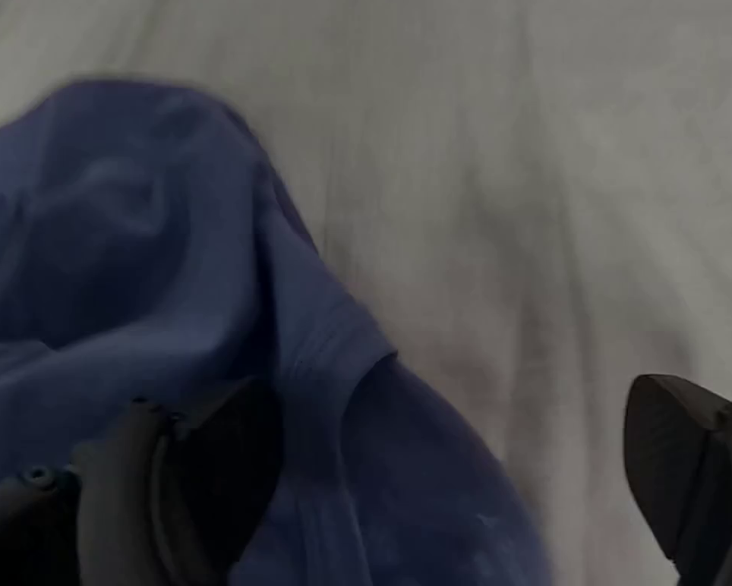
Does the gap between the lens and the spot at pixel (635, 155) exceed 20 cm? Write 1 for yes and 0 for no. 0
Work out how far the spot at pixel (536, 474) is from the camera's viewpoint. [centimetres] Round it. Digits only. 12
The spot at pixel (604, 320) from the spot at pixel (403, 343), distance, in centimetres? Round it. Digits only. 7
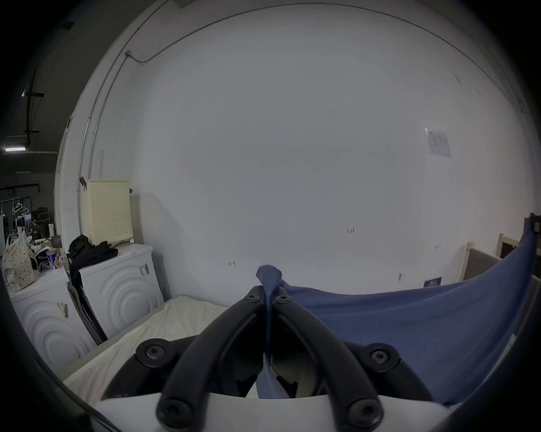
Does the gap between the lens and the spot at pixel (324, 135) exceed 200 cm? Write 1 for yes and 0 for no. 0
Work out how far the spot at pixel (215, 116) is from the camera's viewpoint. [centimetres] Round it. Digits only. 83
The spot at pixel (326, 113) from the spot at pixel (324, 135), distance, in centimetres? Round it. Digits only. 13
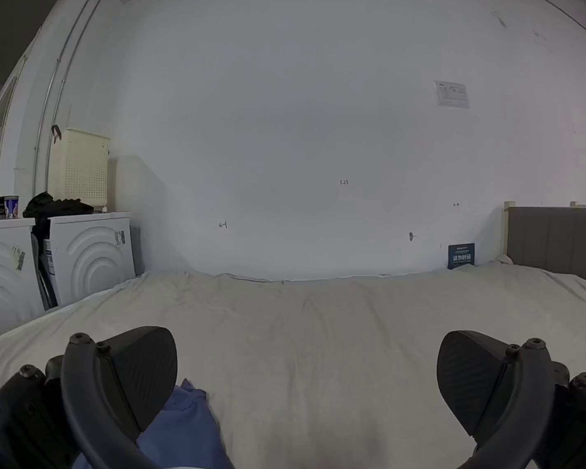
Does the gap between the lens and the spot at pixel (361, 21) exceed 41 cm? Write 1 for yes and 0 for no. 1
Work out how far the spot at pixel (327, 260) is from the camera's viewpoint. [centimetres] Round it. Digits only. 117
The spot at pixel (325, 45) from the spot at pixel (361, 21), distance, in centimetres? Round it. Digits only. 31
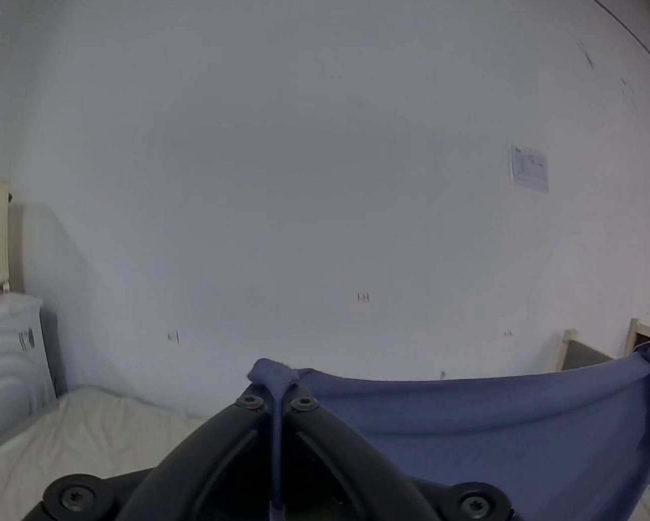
Does the gap between the lens and the spot at pixel (361, 231) exceed 210 cm? Write 1 for yes and 0 for no. 0
Work out how far the spot at pixel (174, 438) is from the camera's viewpoint. [centimetres] Round it. Digits only. 68
The spot at pixel (361, 231) from the spot at pixel (208, 169), distance, in centimetres? Round it. Digits only. 54
